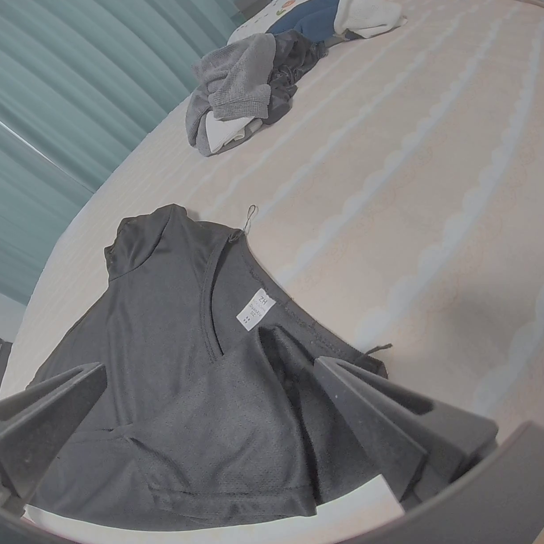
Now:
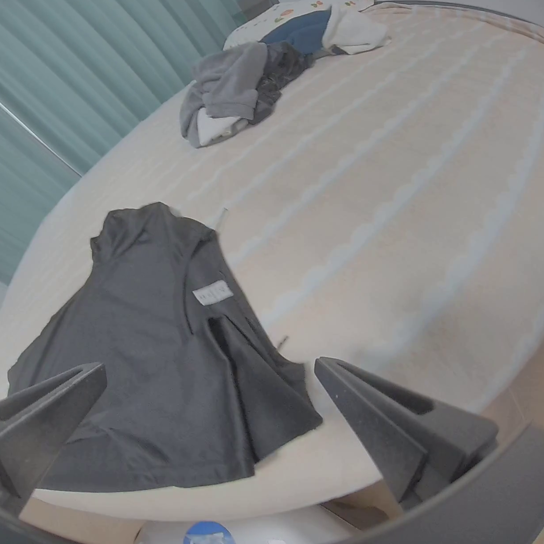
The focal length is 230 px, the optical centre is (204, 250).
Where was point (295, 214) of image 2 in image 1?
[340, 234]
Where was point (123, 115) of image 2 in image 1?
[130, 129]
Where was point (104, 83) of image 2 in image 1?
[108, 97]
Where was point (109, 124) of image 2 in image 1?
[117, 139]
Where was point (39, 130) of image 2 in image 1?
[47, 150]
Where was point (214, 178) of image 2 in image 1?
[230, 190]
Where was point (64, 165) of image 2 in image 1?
[76, 183]
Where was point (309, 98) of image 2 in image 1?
[330, 88]
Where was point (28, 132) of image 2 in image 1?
[37, 153]
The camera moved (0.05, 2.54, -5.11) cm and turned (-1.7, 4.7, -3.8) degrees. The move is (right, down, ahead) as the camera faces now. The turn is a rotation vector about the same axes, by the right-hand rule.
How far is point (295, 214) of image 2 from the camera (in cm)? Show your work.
In image 1: (340, 234)
Lens distortion: too large to triangulate
Depth by eye ~ 22.5 cm
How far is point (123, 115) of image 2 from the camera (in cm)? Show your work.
In image 1: (130, 129)
Lens distortion: too large to triangulate
Depth by eye ~ 138.7 cm
